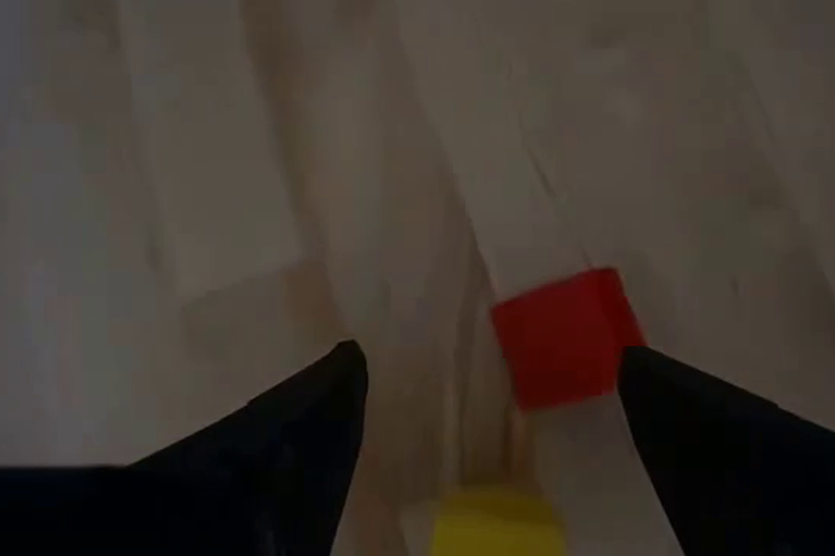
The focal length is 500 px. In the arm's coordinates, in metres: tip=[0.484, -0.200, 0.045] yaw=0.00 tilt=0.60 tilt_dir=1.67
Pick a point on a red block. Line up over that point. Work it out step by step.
Red block: at (566, 335)
Going straight down, the gripper lands at: (500, 380)
Gap right in the image: about 0.017 m
Gap up in the image: about 0.009 m
Image right, in the arm's axes = (cos(yaw), sin(yaw)) = (cos(0.00), sin(0.00)) = (1.000, 0.000)
Image up, in the arm's axes = (-sin(yaw), cos(yaw)) = (0.000, 1.000)
Move = gap right * image right + gap up * image up = 0.017 * (1.000, 0.000) + 0.009 * (0.000, 1.000) = (0.017, 0.009) m
Target = tip + move = (0.484, -0.200) + (0.017, 0.009) = (0.501, -0.191) m
Length of the move = sqrt(0.017^2 + 0.009^2) = 0.019 m
Already lined up (within 0.02 m)? 0.019 < 0.02, so yes
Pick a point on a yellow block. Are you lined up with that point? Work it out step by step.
Yellow block: at (490, 522)
Going straight down, the gripper lands at: (500, 380)
Gap right in the image: about -0.003 m
Gap up in the image: about -0.033 m
Image right, in the arm's axes = (cos(yaw), sin(yaw)) = (cos(0.00), sin(0.00)) = (1.000, 0.000)
Image up, in the arm's axes = (-sin(yaw), cos(yaw)) = (0.000, 1.000)
Move = gap right * image right + gap up * image up = -0.003 * (1.000, 0.000) + (-0.033) * (0.000, 1.000) = (-0.003, -0.033) m
Target = tip + move = (0.484, -0.200) + (-0.003, -0.033) = (0.481, -0.233) m
Length of the move = sqrt((-0.003)^2 + (-0.033)^2) = 0.033 m
Lined up (within 0.02 m)? 0.033 >= 0.02, so no
